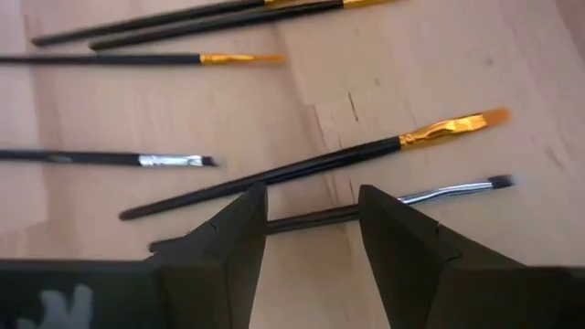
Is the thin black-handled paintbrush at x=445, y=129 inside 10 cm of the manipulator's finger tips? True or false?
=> true
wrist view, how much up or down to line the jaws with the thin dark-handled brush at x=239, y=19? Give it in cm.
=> up by 7.2 cm
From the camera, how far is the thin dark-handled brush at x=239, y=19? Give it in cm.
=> roughly 14.4 cm
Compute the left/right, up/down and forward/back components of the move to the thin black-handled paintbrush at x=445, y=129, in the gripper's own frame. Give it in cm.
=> right by 5.3 cm, up by 2.7 cm, forward by 2.4 cm
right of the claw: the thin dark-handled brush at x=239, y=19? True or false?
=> false
